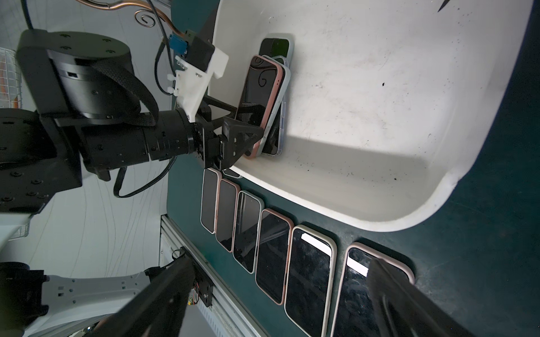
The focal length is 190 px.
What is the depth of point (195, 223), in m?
0.563
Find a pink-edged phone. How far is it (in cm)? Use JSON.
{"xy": [229, 190], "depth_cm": 43.1}
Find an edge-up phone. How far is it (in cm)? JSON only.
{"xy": [355, 322], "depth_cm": 24.8}
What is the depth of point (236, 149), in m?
0.260
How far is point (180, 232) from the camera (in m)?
0.641
